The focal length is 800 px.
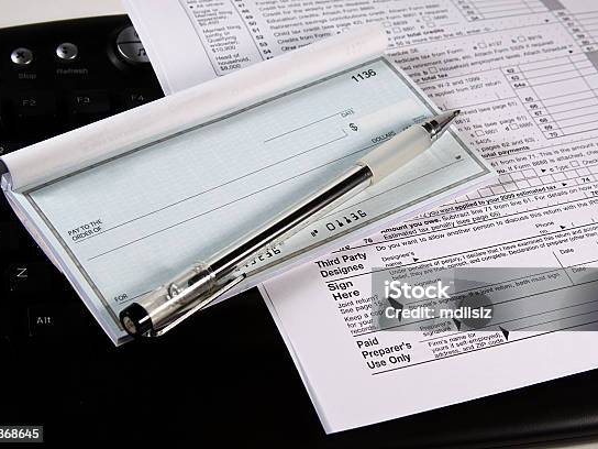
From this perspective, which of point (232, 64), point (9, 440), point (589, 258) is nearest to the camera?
point (9, 440)

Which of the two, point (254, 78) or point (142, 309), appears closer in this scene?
point (142, 309)

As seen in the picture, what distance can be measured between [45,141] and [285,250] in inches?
5.0

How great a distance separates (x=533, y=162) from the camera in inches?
17.8

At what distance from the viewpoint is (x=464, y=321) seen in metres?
0.38

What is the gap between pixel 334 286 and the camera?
384 millimetres

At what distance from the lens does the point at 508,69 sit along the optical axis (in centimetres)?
51

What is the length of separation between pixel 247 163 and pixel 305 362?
111mm

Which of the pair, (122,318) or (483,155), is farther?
(483,155)

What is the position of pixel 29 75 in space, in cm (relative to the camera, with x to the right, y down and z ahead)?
(-15, -8, 45)

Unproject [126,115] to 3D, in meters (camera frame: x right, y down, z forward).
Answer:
(-0.09, -0.06, 0.41)

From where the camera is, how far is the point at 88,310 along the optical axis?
360 mm

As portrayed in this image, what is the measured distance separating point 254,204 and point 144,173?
6cm

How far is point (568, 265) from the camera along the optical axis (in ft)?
1.32

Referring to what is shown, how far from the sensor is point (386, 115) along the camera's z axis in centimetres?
45

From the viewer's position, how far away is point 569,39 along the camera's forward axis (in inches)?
21.2

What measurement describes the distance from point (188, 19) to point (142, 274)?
210 mm

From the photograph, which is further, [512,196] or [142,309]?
[512,196]

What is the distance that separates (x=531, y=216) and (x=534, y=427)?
0.39ft

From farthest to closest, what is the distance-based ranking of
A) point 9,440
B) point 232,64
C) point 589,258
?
1. point 232,64
2. point 589,258
3. point 9,440

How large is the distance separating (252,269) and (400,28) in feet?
0.75

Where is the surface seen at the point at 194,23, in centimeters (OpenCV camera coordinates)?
(-7, -13, 50)

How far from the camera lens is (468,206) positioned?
0.42 m
